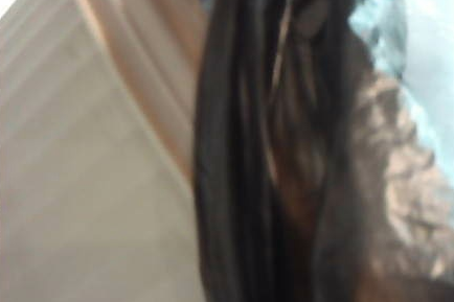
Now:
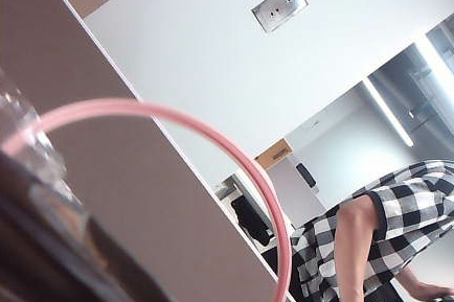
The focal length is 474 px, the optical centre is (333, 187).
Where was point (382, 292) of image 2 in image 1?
out of view
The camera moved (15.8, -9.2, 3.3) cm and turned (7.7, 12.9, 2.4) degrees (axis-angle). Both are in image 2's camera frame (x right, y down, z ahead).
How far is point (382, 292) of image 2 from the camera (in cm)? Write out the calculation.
Match in image 1: out of view, so can't triangulate
Depth by eye ≈ 317.8 cm
